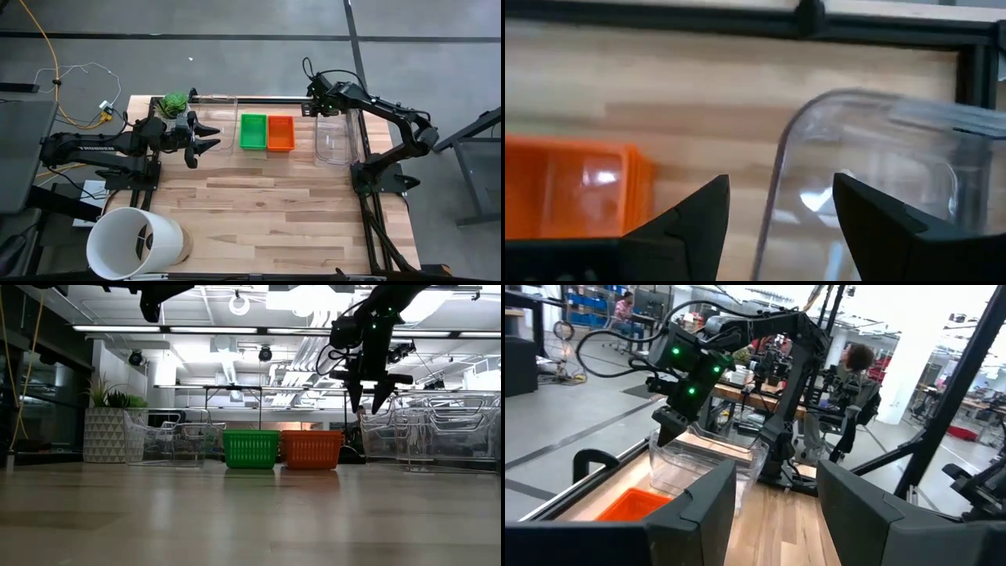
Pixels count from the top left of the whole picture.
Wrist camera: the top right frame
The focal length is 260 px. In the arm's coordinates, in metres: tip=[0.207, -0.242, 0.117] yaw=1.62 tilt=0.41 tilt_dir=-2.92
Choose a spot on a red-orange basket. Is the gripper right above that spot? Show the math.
Red-orange basket: at (575, 187)
Going straight down, the gripper lands at: (782, 165)
Gap right in the image ≈ -0.192 m
Gap up in the image ≈ -0.021 m
Image right, in the arm's axes = (cos(yaw), sin(yaw)) = (cos(1.62), sin(1.62)) = (-0.049, 0.999)
Image up, in the arm's axes = (-sin(yaw), cos(yaw)) = (-0.999, -0.049)
Move = gap right × image right + gap up × image up = -0.192 × (-0.049, 0.999) + (-0.021) × (-0.999, -0.049) = (0.030, -0.191) m
New position = tip + move = (0.207, -0.242) + (0.030, -0.191) = (0.237, -0.433) m
Length of the move = √(0.030² + (-0.191)²) = 0.193 m
Lined up (within 0.02 m)? 0.193 ≥ 0.02, so no
